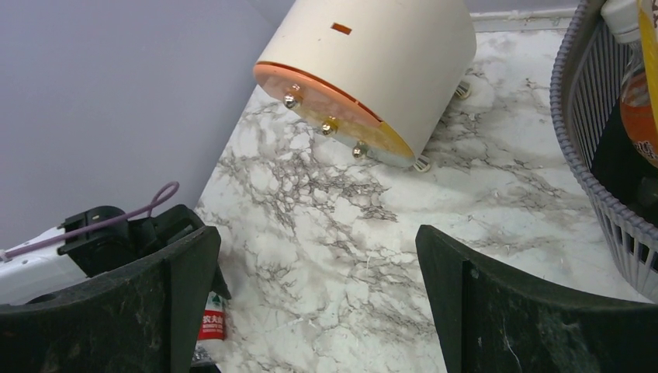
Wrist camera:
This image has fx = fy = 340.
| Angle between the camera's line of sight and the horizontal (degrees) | 47 |
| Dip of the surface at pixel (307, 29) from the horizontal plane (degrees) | 8 |
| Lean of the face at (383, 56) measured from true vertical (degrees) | 31 |
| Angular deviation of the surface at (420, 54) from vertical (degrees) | 9 |
